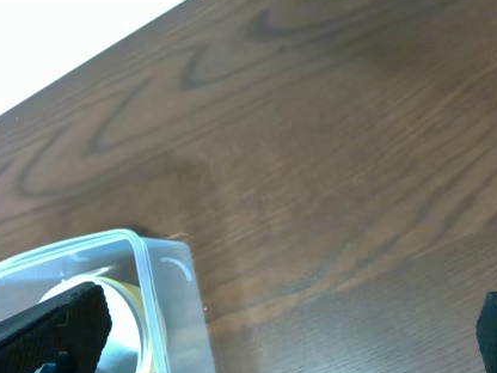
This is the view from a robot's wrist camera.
Relative to the TCP, is the container at pixel [157, 360] off to the right?
no
How much further along its pointing direction must the tool tip go to reach the level of the container at pixel [157, 360], in meters? No need to be exact.
0.12
Which vertical adjustment, up or down in the camera picture, aims the jaws straight at the container at pixel [157, 360]?
down
